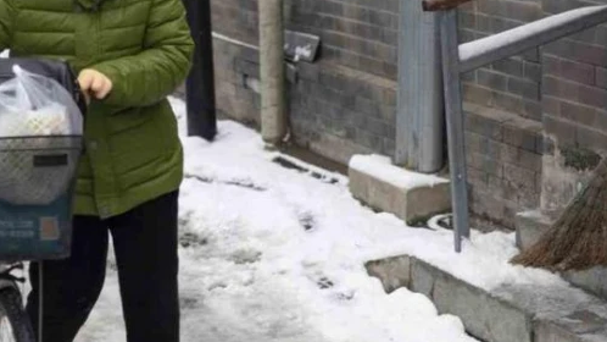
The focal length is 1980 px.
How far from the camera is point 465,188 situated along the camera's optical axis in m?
7.58

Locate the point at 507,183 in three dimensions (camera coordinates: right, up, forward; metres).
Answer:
(0.89, -0.06, 8.61)

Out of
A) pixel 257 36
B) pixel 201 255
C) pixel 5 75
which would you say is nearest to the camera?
pixel 5 75

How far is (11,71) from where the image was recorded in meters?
5.20

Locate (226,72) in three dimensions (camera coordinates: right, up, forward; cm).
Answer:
(-46, 58, 1175)

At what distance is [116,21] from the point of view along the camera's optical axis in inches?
222

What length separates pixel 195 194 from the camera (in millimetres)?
9524

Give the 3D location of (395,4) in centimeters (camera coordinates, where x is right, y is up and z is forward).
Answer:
(44, 80, 948)

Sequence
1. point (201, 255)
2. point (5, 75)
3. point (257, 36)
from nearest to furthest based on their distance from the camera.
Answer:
point (5, 75), point (201, 255), point (257, 36)

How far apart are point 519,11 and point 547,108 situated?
67 centimetres

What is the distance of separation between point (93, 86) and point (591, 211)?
2.09 metres

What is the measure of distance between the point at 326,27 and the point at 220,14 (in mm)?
1583

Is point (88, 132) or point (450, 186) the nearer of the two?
point (88, 132)

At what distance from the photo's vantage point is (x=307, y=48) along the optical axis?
10.5 metres

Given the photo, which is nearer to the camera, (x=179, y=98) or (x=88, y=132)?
(x=88, y=132)

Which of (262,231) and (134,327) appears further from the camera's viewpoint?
(262,231)

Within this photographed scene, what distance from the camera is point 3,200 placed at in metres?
4.95

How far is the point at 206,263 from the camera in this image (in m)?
8.46

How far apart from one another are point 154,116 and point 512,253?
223 centimetres

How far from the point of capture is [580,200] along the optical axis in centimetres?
665

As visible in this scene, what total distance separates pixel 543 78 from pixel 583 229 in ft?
4.86

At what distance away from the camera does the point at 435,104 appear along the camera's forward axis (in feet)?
29.1

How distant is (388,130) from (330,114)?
679mm
